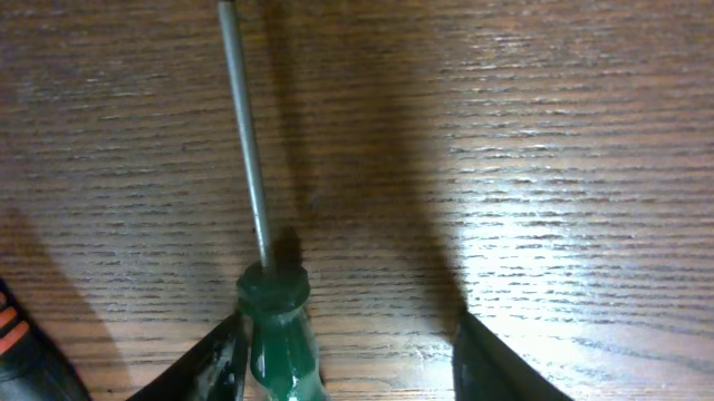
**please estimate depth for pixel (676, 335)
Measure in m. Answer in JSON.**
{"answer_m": 0.097}

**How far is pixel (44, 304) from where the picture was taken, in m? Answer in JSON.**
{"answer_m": 0.095}

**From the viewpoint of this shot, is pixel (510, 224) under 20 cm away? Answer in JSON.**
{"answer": true}

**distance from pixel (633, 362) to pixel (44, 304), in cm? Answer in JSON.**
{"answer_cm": 16.2}

